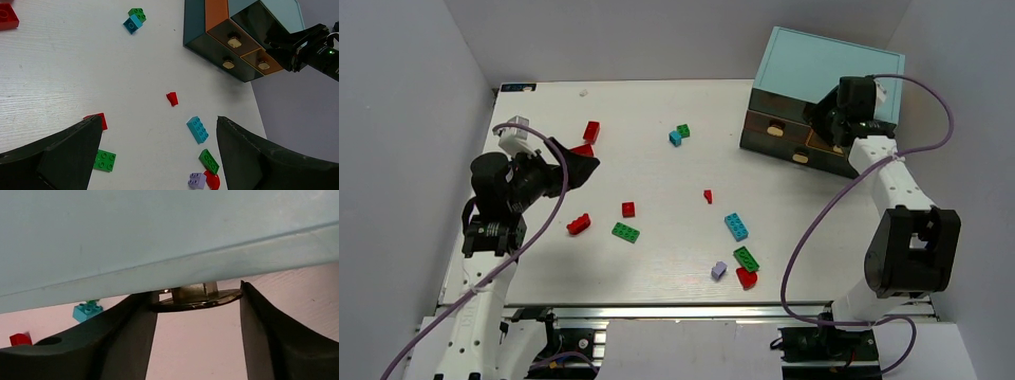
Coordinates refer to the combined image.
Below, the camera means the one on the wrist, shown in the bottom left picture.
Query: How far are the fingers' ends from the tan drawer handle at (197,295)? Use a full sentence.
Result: The gap between the jaw tips and the tan drawer handle at (197,295) is about 0.03 m.
